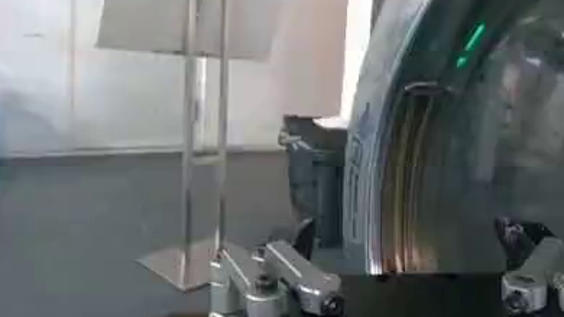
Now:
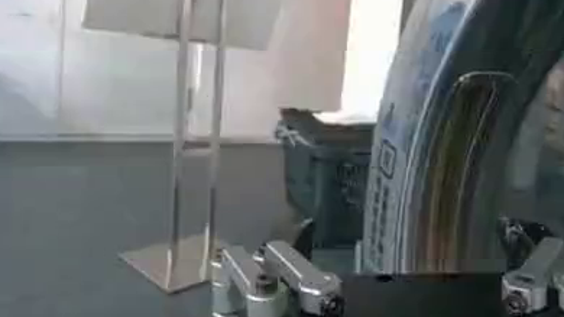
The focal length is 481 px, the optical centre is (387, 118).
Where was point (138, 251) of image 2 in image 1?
[152, 254]
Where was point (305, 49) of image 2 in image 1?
[307, 58]
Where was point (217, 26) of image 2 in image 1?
[220, 41]
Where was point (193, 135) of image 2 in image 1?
[201, 144]
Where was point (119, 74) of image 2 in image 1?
[128, 89]
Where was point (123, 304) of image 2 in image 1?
[142, 303]
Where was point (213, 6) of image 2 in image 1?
[216, 22]
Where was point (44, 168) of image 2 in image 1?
[60, 181]
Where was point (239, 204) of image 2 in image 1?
[247, 209]
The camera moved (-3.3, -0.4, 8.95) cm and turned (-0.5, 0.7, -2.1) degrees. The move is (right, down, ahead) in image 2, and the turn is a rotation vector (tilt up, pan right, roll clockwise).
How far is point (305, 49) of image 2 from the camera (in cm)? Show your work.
In image 1: (307, 58)
Lens distortion: small
Without the rotation = (307, 58) rotated by (0.5, -0.7, 2.1) degrees = (303, 51)
Shift in x = 303 - 305 = -2 px, too small to triangulate
Depth ≈ 338.1 cm
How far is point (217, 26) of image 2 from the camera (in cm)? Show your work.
In image 1: (220, 41)
Lens distortion: small
Without the rotation = (220, 41) rotated by (0.5, -0.7, 2.1) degrees = (216, 30)
Shift in y = 30 - 26 = 4 px, too small to triangulate
Depth ≈ 143.9 cm
